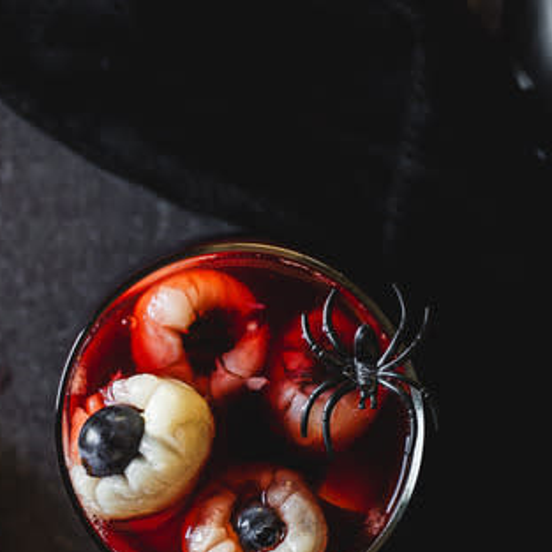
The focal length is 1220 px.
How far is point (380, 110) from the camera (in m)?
0.356
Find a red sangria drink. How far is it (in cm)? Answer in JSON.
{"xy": [240, 425], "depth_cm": 26.0}
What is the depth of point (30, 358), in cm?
39.7
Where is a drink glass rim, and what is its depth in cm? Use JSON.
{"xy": [343, 284], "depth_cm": 25.8}
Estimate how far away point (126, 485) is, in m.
0.240
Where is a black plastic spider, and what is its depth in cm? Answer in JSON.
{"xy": [362, 365], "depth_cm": 24.6}
